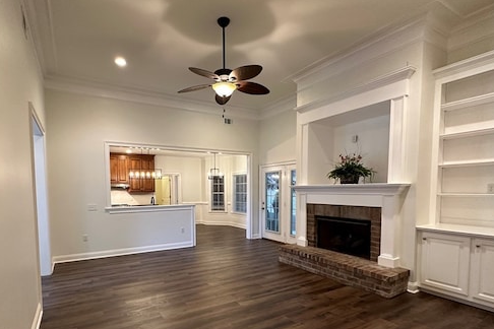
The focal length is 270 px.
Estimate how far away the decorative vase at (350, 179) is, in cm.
451.2
